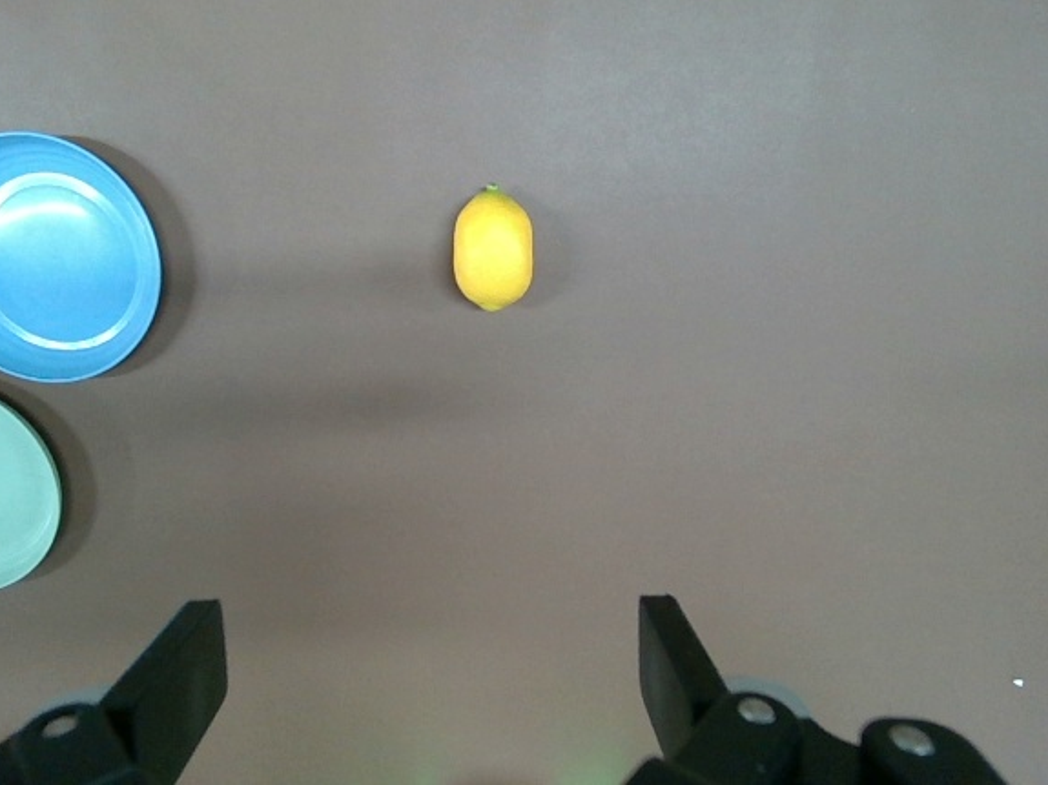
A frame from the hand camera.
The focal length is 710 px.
From one position equally far from both, which of the blue plate located at 35,255 or the lemon would still fit entirely in the frame at a tighter zoom? -> the lemon
Suppose the blue plate located at 35,255 exactly fills one box and the lemon exactly fills another. Which box holds the blue plate located at 35,255, the smaller box or the bigger box? -> the bigger box
